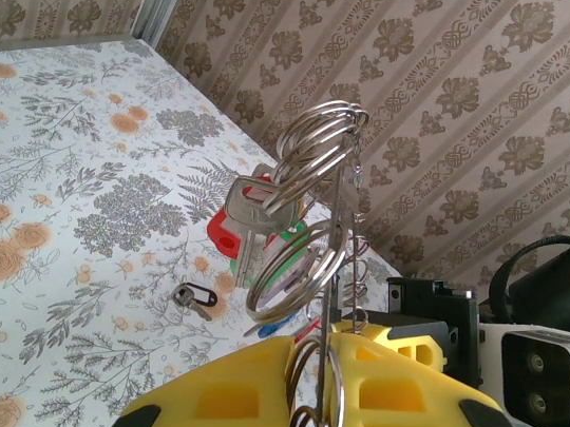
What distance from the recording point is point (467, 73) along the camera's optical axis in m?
0.64

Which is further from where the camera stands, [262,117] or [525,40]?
[262,117]

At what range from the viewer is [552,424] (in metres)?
0.18

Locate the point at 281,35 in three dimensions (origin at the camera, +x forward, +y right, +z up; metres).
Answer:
(0.735, -0.006, 0.322)

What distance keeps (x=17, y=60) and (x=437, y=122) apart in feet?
2.11

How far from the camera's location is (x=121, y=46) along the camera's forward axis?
2.431 ft

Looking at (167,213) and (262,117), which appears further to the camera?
(262,117)

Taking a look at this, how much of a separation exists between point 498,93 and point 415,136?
146 mm

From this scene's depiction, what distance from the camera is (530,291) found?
0.27m

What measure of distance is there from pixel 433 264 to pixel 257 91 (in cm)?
48.3

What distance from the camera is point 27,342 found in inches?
14.48

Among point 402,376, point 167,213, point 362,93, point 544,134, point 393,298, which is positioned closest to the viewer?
point 402,376

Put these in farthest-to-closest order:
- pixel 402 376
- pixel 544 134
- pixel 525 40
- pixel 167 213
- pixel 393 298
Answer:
pixel 544 134 > pixel 525 40 > pixel 167 213 > pixel 393 298 > pixel 402 376

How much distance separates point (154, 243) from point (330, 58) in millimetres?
442

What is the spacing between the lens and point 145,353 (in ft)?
1.37

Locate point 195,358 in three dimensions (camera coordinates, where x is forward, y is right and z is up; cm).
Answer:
(44.3, -9.4, -15.5)

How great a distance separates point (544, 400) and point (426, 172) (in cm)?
58.3

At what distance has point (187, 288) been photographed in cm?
48.7

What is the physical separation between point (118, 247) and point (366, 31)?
1.679ft

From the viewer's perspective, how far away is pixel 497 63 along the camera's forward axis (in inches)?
24.21

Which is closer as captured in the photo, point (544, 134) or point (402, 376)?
point (402, 376)

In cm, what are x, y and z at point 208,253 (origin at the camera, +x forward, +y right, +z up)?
(54.5, -10.0, -5.2)

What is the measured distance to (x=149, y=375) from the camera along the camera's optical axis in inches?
15.98
